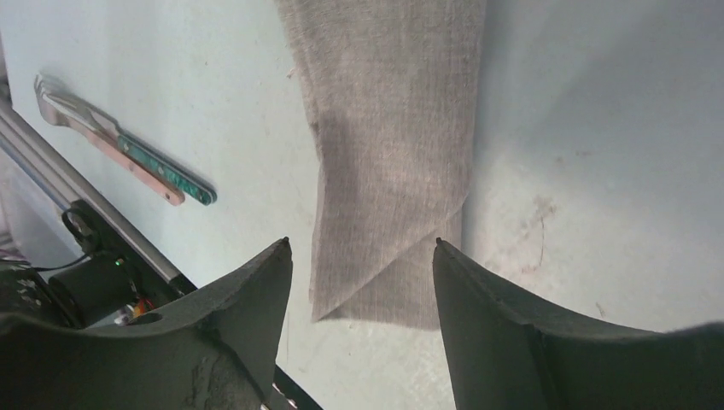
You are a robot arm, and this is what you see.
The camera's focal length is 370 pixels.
- What is the remaining forward travel for the fingers to reach the cloth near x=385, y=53? Reply in plain English.
- Around 2.6 in forward.
- fingertips to the dark green handle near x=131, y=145, forward component along the gripper's axis only? Reply in plain English.
- The dark green handle: 6.2 in.
- The dark green handle, left or right of the fingertips, and how much? Reply in plain English.
- Probably 7.8 in left.
